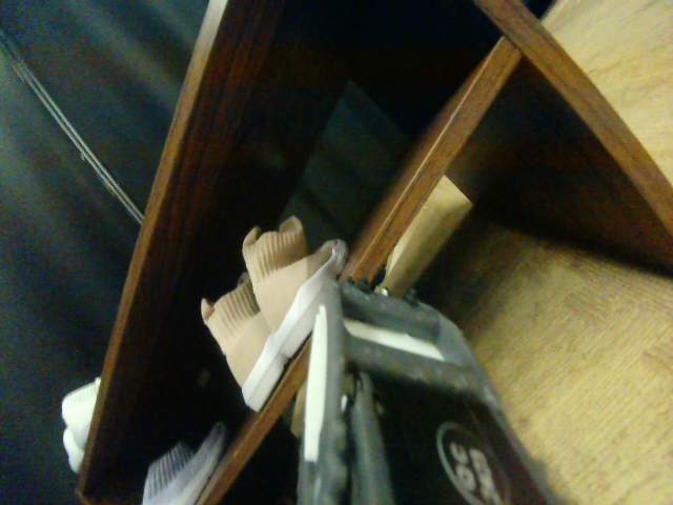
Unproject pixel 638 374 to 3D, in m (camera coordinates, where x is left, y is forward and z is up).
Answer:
(-0.145, 0.134, -0.068)

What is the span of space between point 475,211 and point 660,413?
11.00 inches

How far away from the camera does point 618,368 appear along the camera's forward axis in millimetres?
143

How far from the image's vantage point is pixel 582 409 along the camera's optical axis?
0.147 metres

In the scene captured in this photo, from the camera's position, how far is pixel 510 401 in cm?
18.5

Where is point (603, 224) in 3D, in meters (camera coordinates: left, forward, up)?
(-0.153, 0.163, 0.000)

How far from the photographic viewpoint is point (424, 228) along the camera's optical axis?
19.88 inches

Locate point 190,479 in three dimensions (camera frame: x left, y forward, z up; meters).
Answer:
(0.120, 0.280, -0.236)

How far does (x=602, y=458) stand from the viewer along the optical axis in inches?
5.00

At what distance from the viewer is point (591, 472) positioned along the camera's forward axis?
0.127 meters

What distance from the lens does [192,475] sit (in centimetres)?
28.3

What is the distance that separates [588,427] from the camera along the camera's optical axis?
0.458 ft

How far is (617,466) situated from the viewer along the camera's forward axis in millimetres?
120
